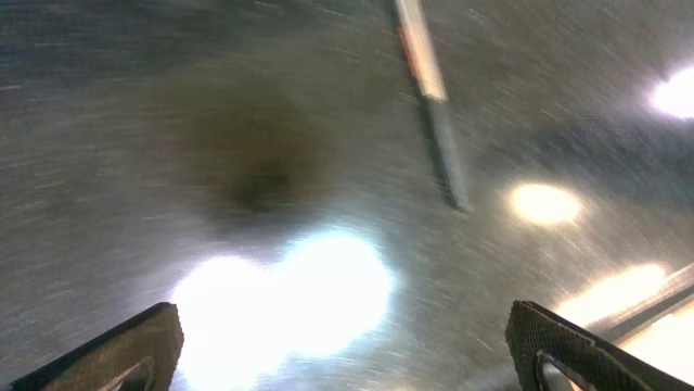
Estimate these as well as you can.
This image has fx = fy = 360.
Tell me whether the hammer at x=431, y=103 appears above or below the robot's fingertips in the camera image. In the camera image, the hammer at x=431, y=103 is above the robot's fingertips.
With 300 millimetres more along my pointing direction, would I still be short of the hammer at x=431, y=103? no
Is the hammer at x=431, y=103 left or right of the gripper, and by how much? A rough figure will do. Measured left/right from the fingertips, the hammer at x=431, y=103 sits 5 centimetres right.
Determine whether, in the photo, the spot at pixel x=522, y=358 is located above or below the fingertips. In the photo, the spot at pixel x=522, y=358 is below the fingertips.
